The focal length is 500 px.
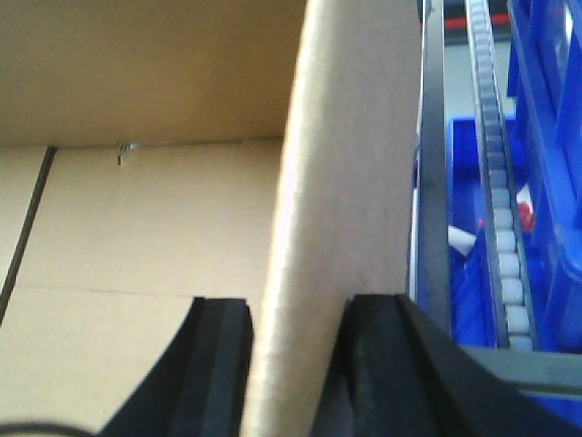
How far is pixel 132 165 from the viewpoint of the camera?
389 mm

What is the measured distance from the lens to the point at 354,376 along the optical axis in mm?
93

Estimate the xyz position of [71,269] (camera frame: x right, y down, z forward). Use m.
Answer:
(-0.157, 0.036, 0.368)

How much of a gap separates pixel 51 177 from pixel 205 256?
16.1cm

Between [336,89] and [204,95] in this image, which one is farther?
[204,95]

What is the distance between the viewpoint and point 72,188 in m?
0.397

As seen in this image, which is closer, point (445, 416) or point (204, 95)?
point (445, 416)

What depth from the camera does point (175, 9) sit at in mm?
245

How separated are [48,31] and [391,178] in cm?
21.2

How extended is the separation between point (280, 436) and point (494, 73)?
823 mm

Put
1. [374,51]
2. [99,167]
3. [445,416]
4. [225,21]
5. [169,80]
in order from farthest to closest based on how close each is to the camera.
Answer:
[99,167] > [169,80] > [225,21] > [374,51] > [445,416]

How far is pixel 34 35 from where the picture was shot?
10.94 inches

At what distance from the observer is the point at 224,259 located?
337 mm

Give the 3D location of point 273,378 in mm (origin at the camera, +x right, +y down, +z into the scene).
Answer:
(-3, 27, 86)

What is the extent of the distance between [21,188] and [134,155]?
98mm

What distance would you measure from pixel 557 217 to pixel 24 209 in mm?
428

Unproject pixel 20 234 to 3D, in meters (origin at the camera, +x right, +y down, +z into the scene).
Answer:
(-0.206, 0.012, 0.392)

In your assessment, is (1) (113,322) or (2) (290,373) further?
(1) (113,322)

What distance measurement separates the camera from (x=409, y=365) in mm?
89

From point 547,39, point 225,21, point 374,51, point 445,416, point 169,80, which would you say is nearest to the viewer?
point 445,416

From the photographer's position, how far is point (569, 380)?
0.426m

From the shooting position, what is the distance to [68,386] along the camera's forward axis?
0.340 m
